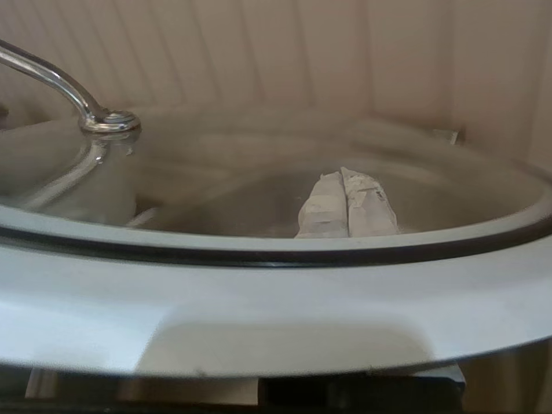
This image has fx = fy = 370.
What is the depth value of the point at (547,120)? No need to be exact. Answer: 0.29 m.
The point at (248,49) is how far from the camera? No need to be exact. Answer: 0.42 m.
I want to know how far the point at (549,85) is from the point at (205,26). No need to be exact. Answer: 0.36 m.
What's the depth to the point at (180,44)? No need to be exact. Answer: 0.48 m.
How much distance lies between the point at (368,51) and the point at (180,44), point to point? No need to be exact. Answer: 0.26 m.
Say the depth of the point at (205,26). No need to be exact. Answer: 0.44 m.
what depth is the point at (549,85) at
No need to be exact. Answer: 0.27 m.
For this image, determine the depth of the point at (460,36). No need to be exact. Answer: 0.29 m.
